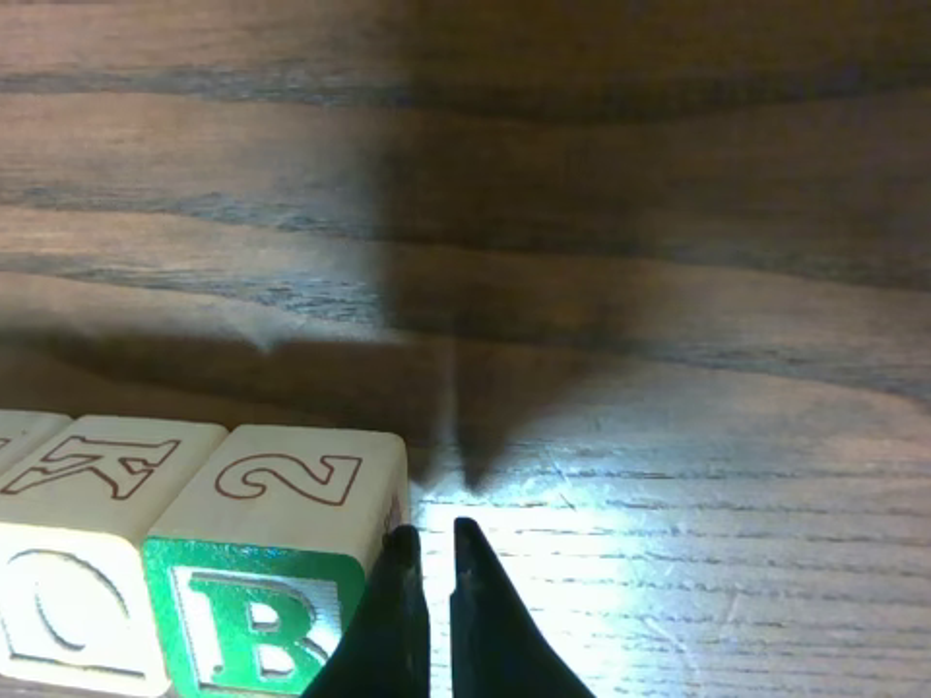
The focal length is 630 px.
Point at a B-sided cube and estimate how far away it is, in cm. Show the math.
Position in the image: (260, 549)
Edges: (146, 562), (371, 562)
Apparent size = 371 - 146 = 225 px
Physical size ~ 3.0 cm
Depth = focal length * physical size / apparent size = 630 * 3.0 / 225 = 8.4 cm
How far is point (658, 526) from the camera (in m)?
0.10
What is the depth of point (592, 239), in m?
0.09
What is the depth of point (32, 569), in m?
0.09
